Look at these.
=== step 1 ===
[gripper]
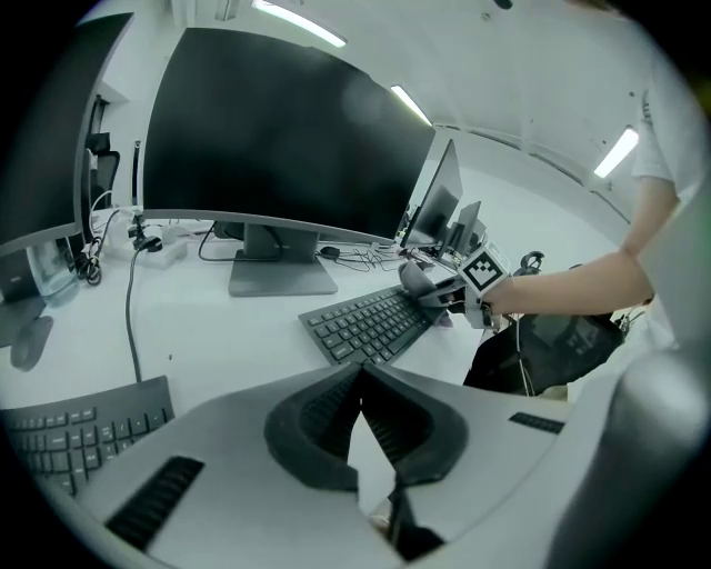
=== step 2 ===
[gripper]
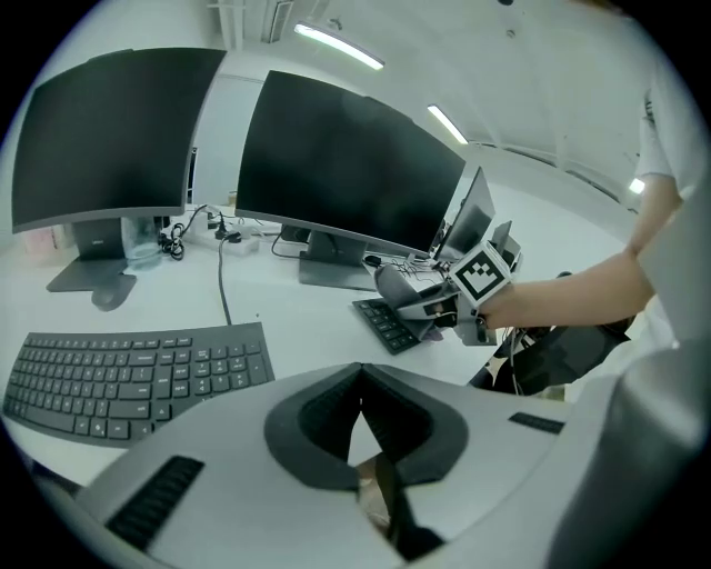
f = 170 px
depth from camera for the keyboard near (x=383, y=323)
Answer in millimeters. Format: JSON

{"answer_mm": 301}

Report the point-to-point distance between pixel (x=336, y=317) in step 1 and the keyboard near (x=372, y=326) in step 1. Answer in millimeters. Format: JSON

{"answer_mm": 64}

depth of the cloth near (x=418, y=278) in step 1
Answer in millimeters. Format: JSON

{"answer_mm": 366}

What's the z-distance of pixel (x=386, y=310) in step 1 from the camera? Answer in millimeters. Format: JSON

{"answer_mm": 323}

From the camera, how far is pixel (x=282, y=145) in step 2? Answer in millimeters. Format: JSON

{"answer_mm": 260}

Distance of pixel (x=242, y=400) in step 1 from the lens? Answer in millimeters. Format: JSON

{"answer_mm": 49}

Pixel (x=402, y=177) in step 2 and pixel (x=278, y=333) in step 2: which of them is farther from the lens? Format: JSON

{"answer": "pixel (x=402, y=177) in step 2"}

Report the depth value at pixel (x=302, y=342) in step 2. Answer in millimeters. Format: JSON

{"answer_mm": 232}

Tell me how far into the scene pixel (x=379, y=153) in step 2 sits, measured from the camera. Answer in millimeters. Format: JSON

{"answer_mm": 320}

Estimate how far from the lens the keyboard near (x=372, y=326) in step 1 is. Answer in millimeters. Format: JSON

{"answer_mm": 274}

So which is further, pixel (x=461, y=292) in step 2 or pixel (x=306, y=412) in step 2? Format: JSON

{"answer": "pixel (x=461, y=292) in step 2"}

